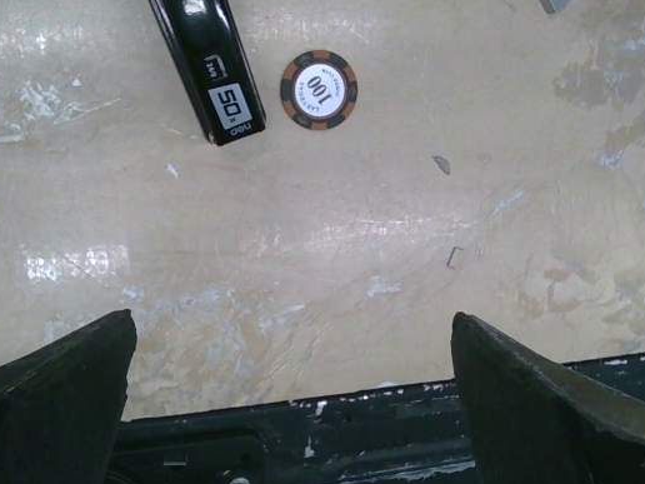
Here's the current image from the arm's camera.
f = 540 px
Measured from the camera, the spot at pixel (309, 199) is 291 mm away.
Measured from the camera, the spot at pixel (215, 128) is 235 mm away.
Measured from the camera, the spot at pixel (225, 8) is 212 mm away.
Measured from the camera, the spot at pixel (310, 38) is 266 mm away.
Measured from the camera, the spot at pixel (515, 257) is 334 mm away.
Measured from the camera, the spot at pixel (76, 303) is 280 mm away.
